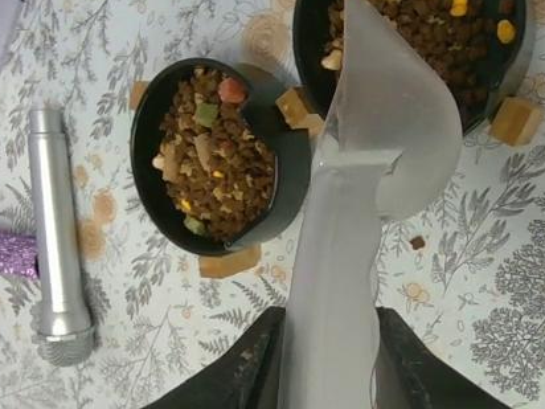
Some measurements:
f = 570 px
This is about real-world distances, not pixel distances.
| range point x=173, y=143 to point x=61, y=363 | 27.2 cm. |
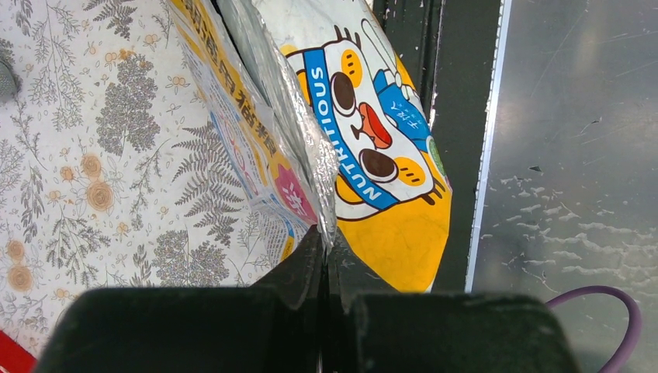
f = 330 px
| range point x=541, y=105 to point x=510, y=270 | 18.3 cm. |
